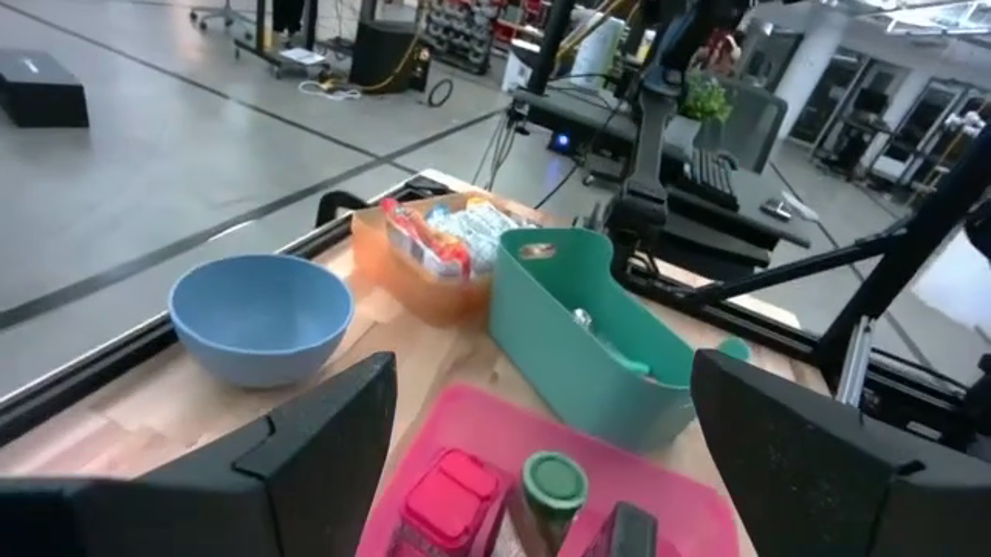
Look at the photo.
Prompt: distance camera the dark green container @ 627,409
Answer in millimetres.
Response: 448 mm

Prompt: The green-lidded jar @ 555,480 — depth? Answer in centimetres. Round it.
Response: 32 cm

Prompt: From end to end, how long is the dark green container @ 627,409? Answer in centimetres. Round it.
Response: 29 cm

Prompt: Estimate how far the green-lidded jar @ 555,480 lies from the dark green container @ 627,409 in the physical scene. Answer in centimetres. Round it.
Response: 15 cm

